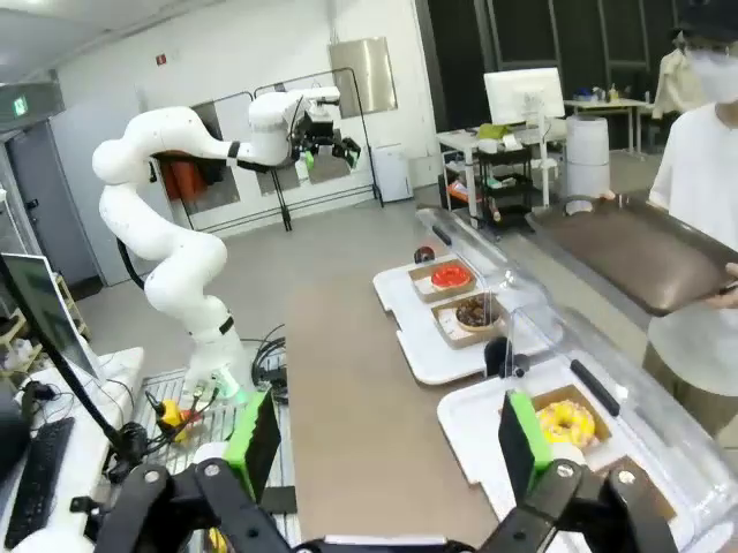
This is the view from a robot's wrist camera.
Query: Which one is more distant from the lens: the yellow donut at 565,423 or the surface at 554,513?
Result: The yellow donut at 565,423.
